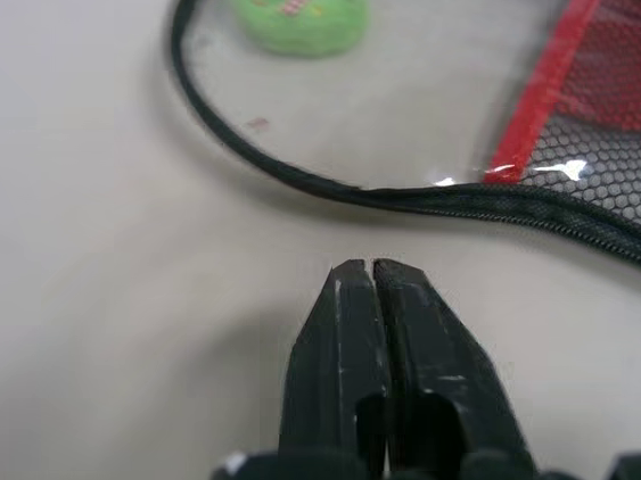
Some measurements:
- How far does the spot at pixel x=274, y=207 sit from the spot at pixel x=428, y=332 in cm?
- The distance of the spot at pixel x=428, y=332 from the spot at pixel x=274, y=207 is about 9.4 cm.
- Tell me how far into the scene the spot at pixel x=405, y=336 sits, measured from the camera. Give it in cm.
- The depth of the spot at pixel x=405, y=336 is 6.8 cm.
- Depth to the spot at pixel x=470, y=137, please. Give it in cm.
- Along the camera's viewing axis, the spot at pixel x=470, y=137 is 16.6 cm out.
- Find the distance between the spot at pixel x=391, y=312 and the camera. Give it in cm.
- The range from the camera to the spot at pixel x=391, y=312 is 7.5 cm.
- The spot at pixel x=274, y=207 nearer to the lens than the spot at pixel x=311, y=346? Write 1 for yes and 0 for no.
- 0
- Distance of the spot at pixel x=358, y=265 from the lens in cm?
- The range from the camera to the spot at pixel x=358, y=265 is 9.2 cm.
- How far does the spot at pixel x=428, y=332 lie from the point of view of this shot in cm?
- The spot at pixel x=428, y=332 lies at roughly 6.9 cm from the camera.
